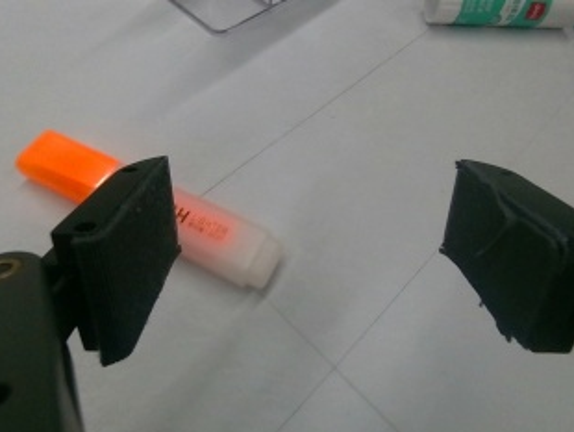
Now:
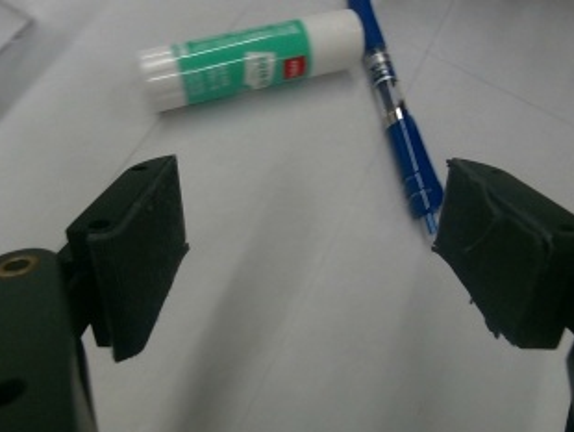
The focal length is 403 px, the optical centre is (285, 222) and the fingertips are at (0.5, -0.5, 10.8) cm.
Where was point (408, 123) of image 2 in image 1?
out of view
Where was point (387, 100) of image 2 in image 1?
out of view
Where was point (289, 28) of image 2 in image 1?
out of view
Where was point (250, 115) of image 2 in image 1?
[491, 41]
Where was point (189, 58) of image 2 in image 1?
out of view
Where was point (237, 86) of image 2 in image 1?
[494, 14]
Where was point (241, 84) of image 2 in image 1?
[497, 13]
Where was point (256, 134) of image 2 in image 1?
[494, 51]
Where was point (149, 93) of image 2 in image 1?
[435, 1]
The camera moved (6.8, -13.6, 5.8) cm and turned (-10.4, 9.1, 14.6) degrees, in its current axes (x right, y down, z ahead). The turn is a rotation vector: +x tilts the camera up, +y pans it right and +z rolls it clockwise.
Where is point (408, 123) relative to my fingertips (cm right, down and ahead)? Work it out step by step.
In image 1: out of view, so can't triangulate
Depth by eye ≈ 18.0 cm
Right of the camera = (x − centre x) × depth ÷ focal length = (408 − 285) × 18.0 ÷ 403 = 5.5 cm
Down from the camera = (y − centre y) × depth ÷ focal length = (123 − 222) × 18.0 ÷ 403 = -4.4 cm
Offset = (right, down, depth) − fingertips = (5.5, -4.4, 18.0) − (0.5, -0.5, 10.8) = (5.0, -3.9, 7.2) cm
Would closing now pinch that exact spot? no
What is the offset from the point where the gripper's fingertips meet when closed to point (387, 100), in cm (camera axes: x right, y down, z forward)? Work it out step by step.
In image 1: out of view, so can't triangulate
Depth by eye ≈ 18.5 cm
Right of the camera = (x − centre x) × depth ÷ focal length = (387 − 285) × 18.5 ÷ 403 = 4.7 cm
Down from the camera = (y − centre y) × depth ÷ focal length = (100 − 222) × 18.5 ÷ 403 = -5.6 cm
Offset = (right, down, depth) − fingertips = (4.7, -5.6, 18.5) − (0.5, -0.5, 10.8) = (4.2, -5.1, 7.7) cm
Would closing now pinch that exact spot? no
